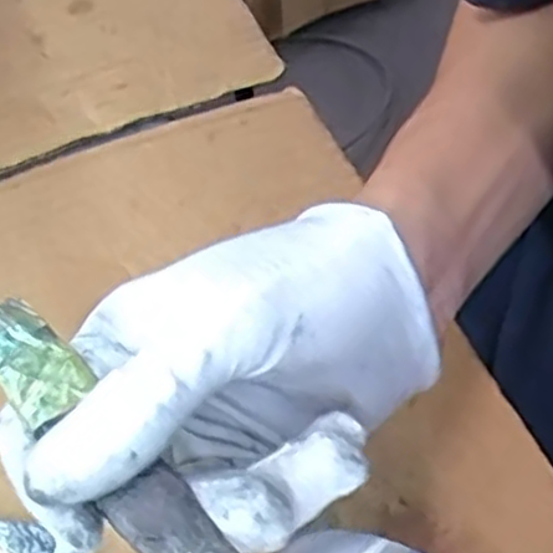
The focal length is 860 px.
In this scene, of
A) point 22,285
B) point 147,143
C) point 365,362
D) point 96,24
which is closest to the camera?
point 365,362

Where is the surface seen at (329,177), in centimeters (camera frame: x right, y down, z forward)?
(2.3, -4.3, 38.2)

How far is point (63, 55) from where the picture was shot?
1.409 ft

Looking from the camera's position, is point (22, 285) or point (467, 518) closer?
point (467, 518)

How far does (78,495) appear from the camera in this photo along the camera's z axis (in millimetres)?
193

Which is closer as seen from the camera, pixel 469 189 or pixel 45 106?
pixel 469 189

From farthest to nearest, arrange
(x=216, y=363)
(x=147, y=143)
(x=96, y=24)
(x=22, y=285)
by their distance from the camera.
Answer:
(x=96, y=24)
(x=147, y=143)
(x=22, y=285)
(x=216, y=363)

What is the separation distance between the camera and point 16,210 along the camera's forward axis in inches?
14.65

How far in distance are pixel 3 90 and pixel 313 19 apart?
131.5cm

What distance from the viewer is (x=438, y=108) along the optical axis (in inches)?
12.83

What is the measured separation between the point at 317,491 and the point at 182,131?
23.1 cm

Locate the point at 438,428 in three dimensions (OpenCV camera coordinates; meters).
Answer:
(0.057, 0.054, 0.313)

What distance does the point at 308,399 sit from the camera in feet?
0.819

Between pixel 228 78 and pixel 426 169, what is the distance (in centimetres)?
16.5

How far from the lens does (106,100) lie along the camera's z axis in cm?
40.9

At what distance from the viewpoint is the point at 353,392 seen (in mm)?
247

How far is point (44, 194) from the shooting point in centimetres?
37.5

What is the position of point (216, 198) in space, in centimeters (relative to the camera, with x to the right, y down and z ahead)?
(-2.7, -3.4, 37.8)

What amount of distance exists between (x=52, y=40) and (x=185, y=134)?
9.8 centimetres

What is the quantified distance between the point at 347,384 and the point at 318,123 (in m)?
0.188

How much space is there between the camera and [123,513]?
197mm

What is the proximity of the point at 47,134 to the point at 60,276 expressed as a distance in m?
0.083
